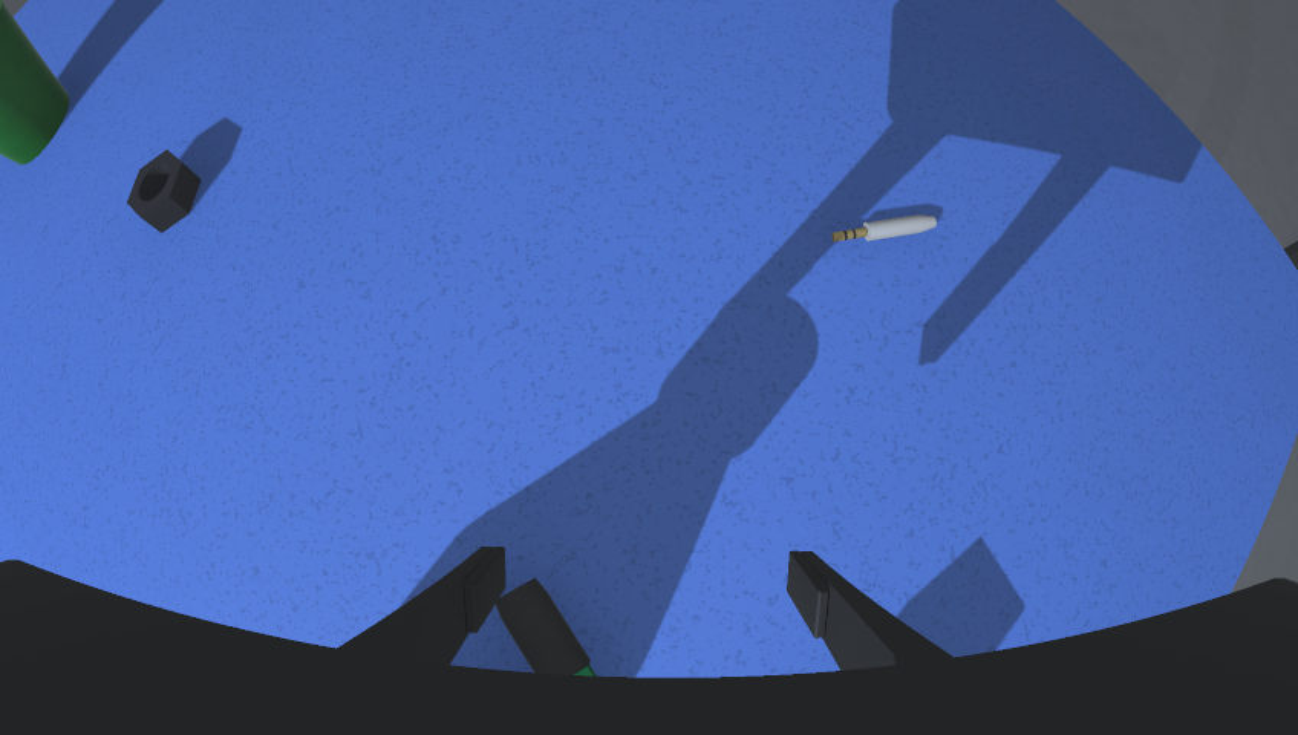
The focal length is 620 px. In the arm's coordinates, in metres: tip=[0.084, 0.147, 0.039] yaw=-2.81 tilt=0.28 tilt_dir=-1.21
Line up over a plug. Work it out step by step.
Plug: at (542, 631)
Where the gripper would land: (648, 563)
Gap right in the image ≈ -0.032 m
Gap up in the image ≈ -0.022 m
Image right, in the arm's axes = (cos(yaw), sin(yaw)) = (cos(-2.81), sin(-2.81)) = (-0.946, -0.326)
Image up, in the arm's axes = (-sin(yaw), cos(yaw)) = (0.326, -0.946)
Move = gap right * image right + gap up * image up = -0.032 * (-0.946, -0.326) + (-0.022) * (0.326, -0.946) = (0.023, 0.031) m
Target = tip + move = (0.084, 0.147) + (0.023, 0.031) = (0.107, 0.178) m
Distance to move = sqrt(0.023^2 + 0.031^2) = 0.039 m
Lined up before the move (within 0.02 m)? 0.039 >= 0.02, so no
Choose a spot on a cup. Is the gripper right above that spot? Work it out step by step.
Cup: at (26, 95)
Where the gripper would land: (648, 563)
Gap right in the image ≈ -0.382 m
Gap up in the image ≈ 0.223 m
Image right, in the arm's axes = (cos(yaw), sin(yaw)) = (cos(-2.81), sin(-2.81)) = (-0.946, -0.326)
Image up, in the arm's axes = (-sin(yaw), cos(yaw)) = (0.326, -0.946)
Move = gap right * image right + gap up * image up = -0.382 * (-0.946, -0.326) + 0.223 * (0.326, -0.946) = (0.434, -0.086) m
Target = tip + move = (0.084, 0.147) + (0.434, -0.086) = (0.518, 0.061) m
Distance to move = sqrt(0.434^2 + (-0.086)^2) = 0.442 m
Lined up (within 0.02 m)? 0.442 >= 0.02, so no
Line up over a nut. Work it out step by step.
Nut: at (172, 196)
Where the gripper would land: (648, 563)
Gap right in the image ≈ -0.215 m
Gap up in the image ≈ 0.137 m
Image right, in the arm's axes = (cos(yaw), sin(yaw)) = (cos(-2.81), sin(-2.81)) = (-0.946, -0.326)
Image up, in the arm's axes = (-sin(yaw), cos(yaw)) = (0.326, -0.946)
Move = gap right * image right + gap up * image up = -0.215 * (-0.946, -0.326) + 0.137 * (0.326, -0.946) = (0.248, -0.060) m
Target = tip + move = (0.084, 0.147) + (0.248, -0.060) = (0.332, 0.087) m
Distance to move = sqrt(0.248^2 + (-0.060)^2) = 0.255 m
Lined up before the move (within 0.02 m)? 0.255 >= 0.02, so no
